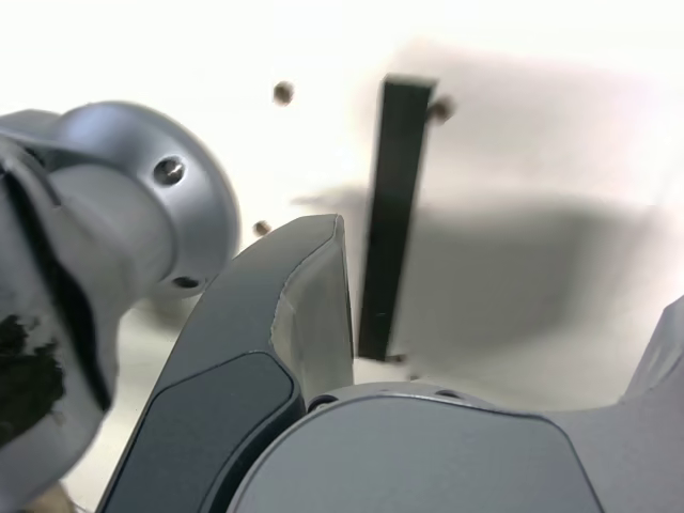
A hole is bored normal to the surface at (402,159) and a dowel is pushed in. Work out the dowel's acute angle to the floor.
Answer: 90°
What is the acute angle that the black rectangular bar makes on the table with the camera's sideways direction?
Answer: 86°
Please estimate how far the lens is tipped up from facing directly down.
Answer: 34°
